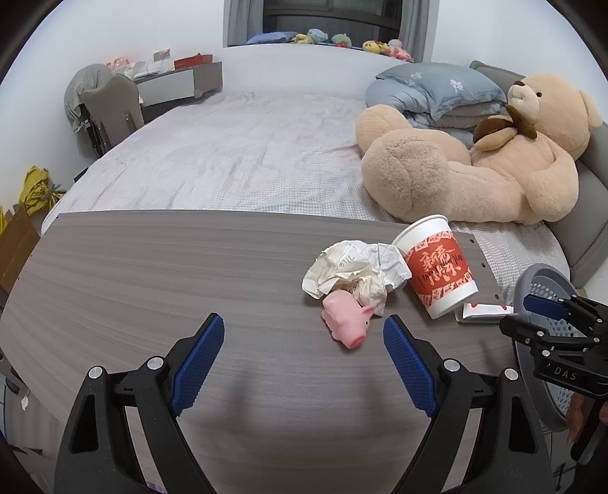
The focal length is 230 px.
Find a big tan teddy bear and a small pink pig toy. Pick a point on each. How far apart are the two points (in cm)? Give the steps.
Big tan teddy bear: pixel (475, 179), depth ≈ 41.3 cm
Small pink pig toy: pixel (346, 319), depth ≈ 16.5 cm
Gap in the image plane ≈ 42.8 cm
Depth gap = 41.3 - 16.5 = 24.8 cm
Total distance = √(gap in the image plane² + depth gap²) = √(42.8² + 24.8²) = 49.5 cm
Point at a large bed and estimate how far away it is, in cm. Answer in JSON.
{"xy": [247, 152], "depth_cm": 61.4}
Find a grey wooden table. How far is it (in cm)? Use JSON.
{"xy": [152, 274], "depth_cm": 21.2}
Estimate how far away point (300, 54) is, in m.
1.133
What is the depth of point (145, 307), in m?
0.186
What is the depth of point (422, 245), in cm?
18.7
